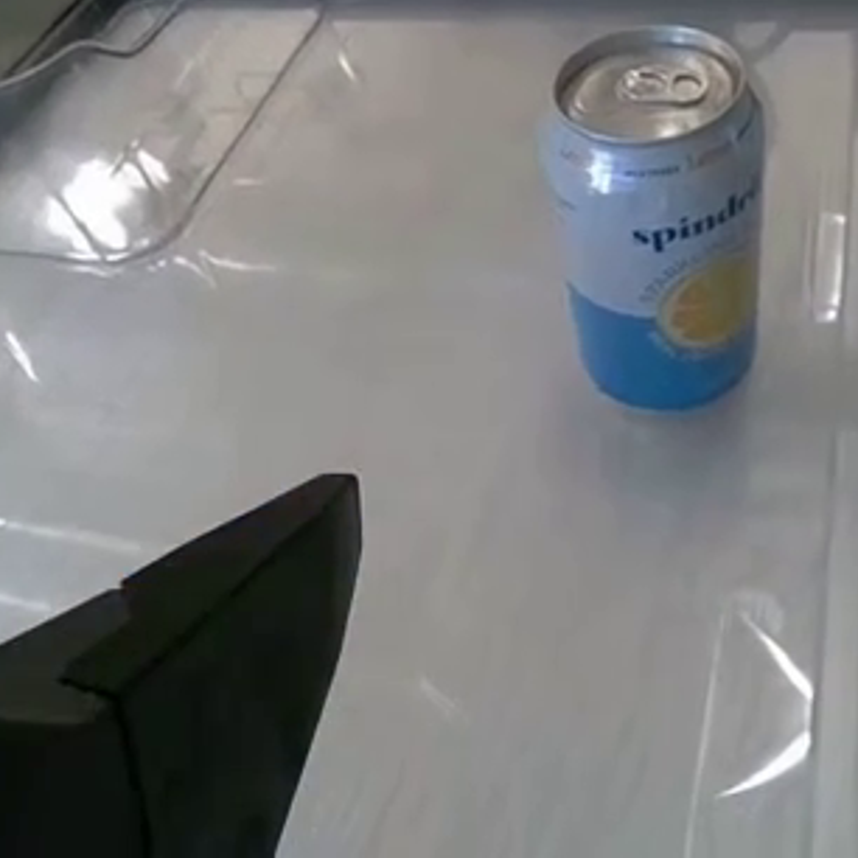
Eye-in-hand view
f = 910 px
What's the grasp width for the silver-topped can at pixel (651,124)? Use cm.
6.0 cm
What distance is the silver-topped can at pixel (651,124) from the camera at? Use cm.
24.5 cm
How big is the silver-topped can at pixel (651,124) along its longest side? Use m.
0.126 m
